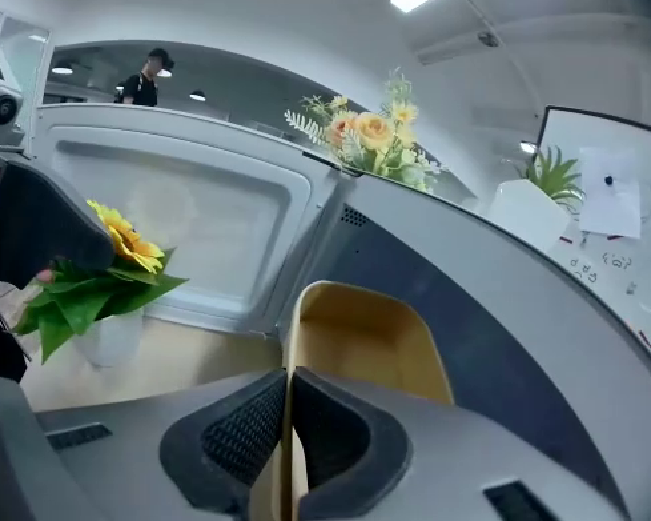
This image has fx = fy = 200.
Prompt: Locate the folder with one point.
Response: I don't see any folder in this image.

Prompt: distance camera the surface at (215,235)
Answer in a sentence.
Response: The depth is 7.6 inches.

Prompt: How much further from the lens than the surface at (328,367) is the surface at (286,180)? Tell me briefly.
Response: Approximately 1.3 inches.

